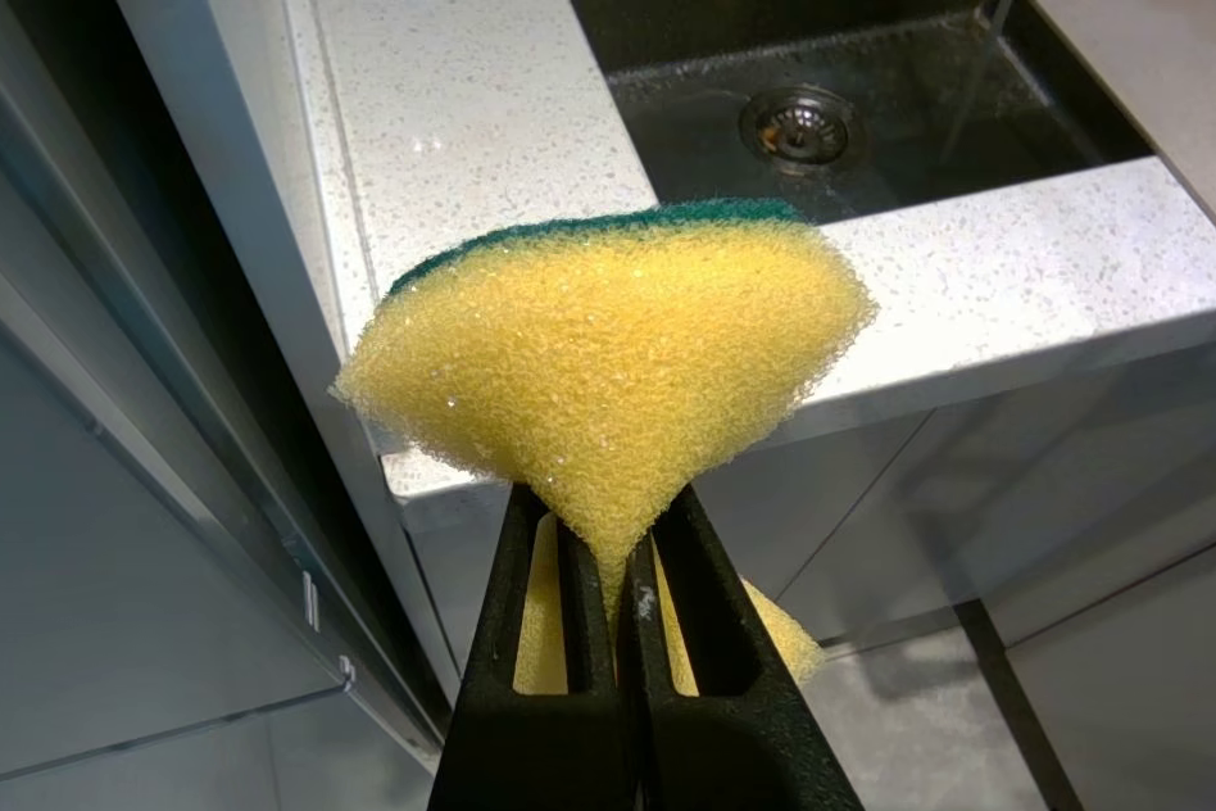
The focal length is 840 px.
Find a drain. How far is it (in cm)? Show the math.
Position in the image: (798, 119)
Edge pixels: (740, 129), (861, 129)
Size in the image = 861 − 740 = 121 px
True size ≈ 10.9 cm
Distance = focal length × true size ÷ size in the image = 840 × 10.9 ÷ 121 = 75.7 cm
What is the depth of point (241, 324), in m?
0.288
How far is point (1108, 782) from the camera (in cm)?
93.0
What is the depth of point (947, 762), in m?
1.085
